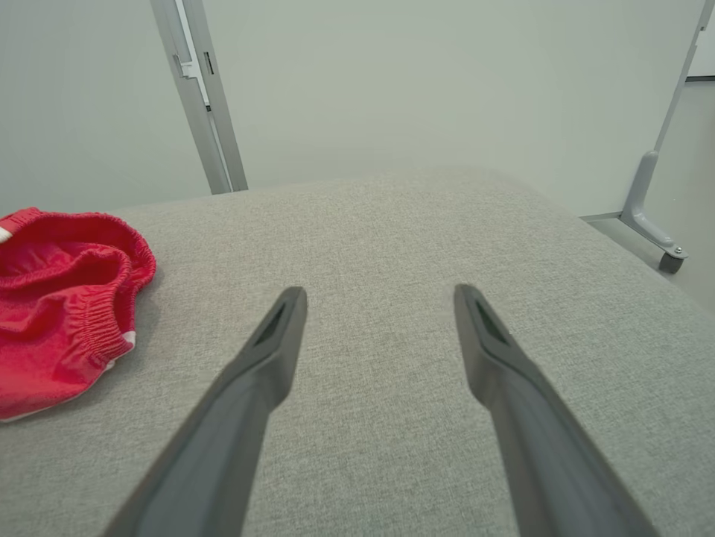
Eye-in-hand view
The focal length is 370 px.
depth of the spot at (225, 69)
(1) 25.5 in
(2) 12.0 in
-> 1
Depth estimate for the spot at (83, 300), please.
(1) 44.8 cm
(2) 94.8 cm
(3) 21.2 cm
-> 3
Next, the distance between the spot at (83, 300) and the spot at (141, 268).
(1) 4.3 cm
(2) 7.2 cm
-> 2
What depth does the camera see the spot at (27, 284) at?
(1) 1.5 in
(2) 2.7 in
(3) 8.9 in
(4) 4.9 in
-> 3
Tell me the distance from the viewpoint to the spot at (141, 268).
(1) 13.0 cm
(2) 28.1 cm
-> 2
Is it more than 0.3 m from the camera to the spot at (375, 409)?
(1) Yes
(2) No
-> 2
